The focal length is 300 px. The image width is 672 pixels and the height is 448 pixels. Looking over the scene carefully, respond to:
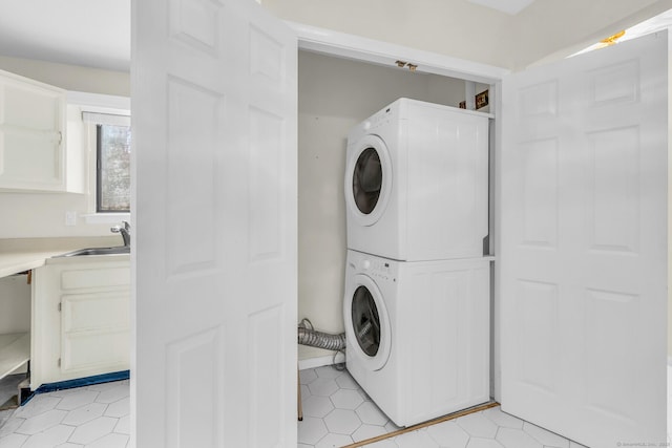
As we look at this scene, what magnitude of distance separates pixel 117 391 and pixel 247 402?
1531 mm

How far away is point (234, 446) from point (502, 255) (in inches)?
67.1

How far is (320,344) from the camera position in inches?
89.7

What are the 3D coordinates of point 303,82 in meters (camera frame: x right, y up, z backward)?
(-0.26, 1.13, -2.42)

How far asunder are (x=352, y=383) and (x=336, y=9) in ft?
7.72

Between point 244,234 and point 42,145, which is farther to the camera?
point 42,145

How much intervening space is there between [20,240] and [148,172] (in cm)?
235

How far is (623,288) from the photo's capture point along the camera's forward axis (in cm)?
143

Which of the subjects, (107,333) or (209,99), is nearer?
(209,99)

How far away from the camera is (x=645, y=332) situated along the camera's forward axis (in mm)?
1375

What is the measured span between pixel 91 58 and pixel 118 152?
0.73 m

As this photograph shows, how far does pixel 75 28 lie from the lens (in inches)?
77.2

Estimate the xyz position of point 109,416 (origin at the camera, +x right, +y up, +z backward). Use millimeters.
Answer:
(-1353, -1149, -1812)

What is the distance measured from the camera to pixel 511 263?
1.82 m

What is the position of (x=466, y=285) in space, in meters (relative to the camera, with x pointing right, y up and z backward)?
(0.79, -0.38, -1.83)

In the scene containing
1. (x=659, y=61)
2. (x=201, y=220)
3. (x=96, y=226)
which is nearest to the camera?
(x=201, y=220)

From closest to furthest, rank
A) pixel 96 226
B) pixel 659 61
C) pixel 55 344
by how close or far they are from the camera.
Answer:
pixel 659 61, pixel 55 344, pixel 96 226

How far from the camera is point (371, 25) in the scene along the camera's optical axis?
1635 mm

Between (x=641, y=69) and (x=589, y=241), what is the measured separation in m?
0.81

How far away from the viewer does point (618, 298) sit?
1448 millimetres

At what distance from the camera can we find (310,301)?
2.44 metres

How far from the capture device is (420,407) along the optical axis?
1698 mm

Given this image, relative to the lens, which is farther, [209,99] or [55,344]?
[55,344]
